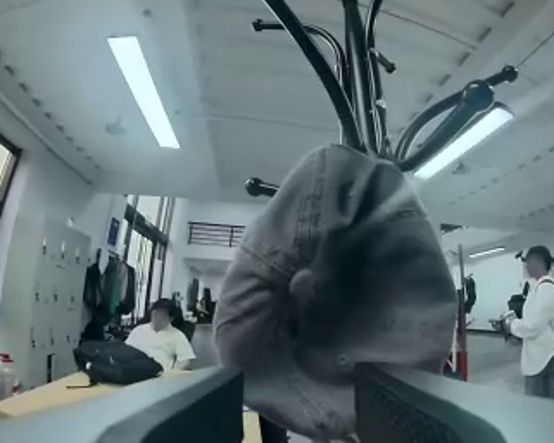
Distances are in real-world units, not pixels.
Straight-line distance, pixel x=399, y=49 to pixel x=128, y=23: 1.8 meters.
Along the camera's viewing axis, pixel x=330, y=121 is 2.3 meters out.
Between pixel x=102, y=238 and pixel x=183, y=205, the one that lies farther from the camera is pixel x=183, y=205.
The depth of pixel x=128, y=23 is 1.4 meters.
